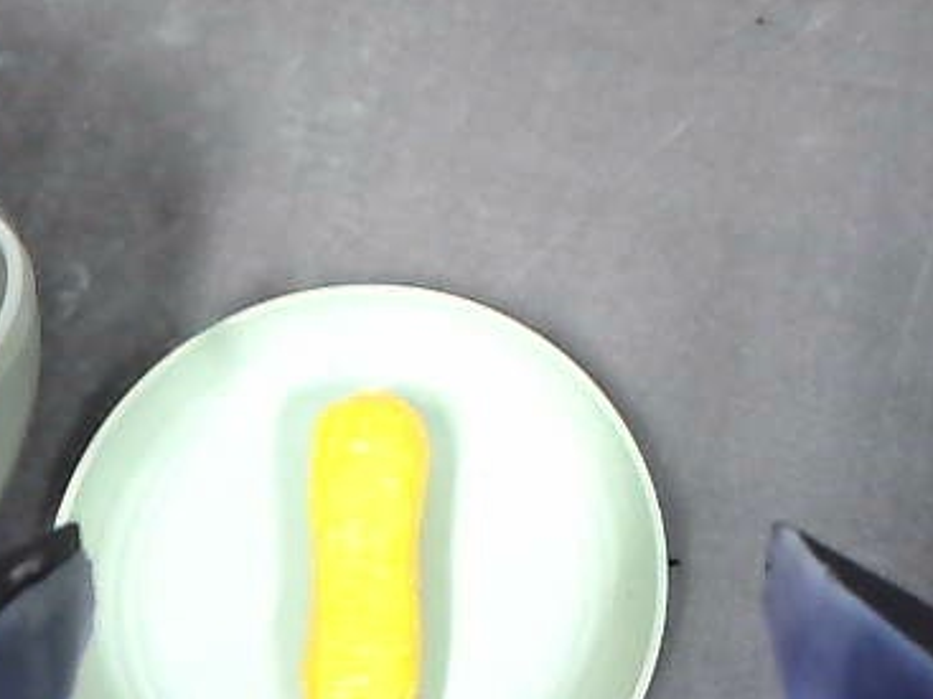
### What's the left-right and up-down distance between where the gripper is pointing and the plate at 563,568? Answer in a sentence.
Getting the TCP in line with the plate at 563,568 takes 45mm to the right and 141mm down.

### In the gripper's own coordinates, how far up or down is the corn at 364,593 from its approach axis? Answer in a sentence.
In the wrist camera image, the vertical offset of the corn at 364,593 from the gripper's pointing line is 129mm down.

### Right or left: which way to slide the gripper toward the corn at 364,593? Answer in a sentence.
To reach the corn at 364,593, the hand has to go left.

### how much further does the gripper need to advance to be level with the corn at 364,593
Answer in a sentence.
Ignoring sideways offset, the corn at 364,593 is ahead of the fingertips along the gripper's axis by 182mm.

